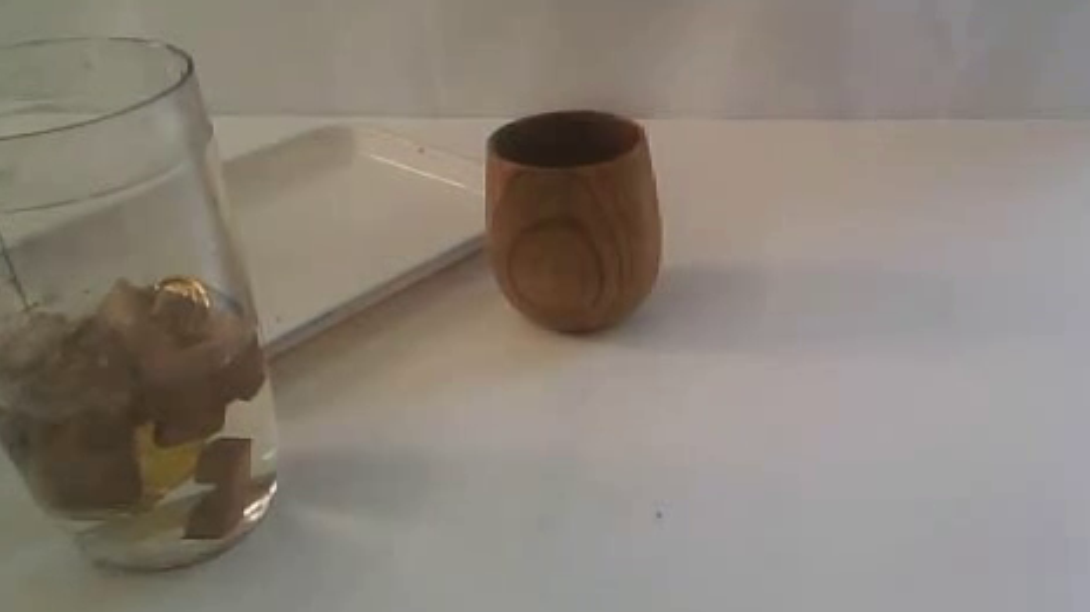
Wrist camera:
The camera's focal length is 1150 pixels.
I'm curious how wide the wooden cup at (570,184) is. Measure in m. 0.073m.
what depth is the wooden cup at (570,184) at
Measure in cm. 45.7cm.
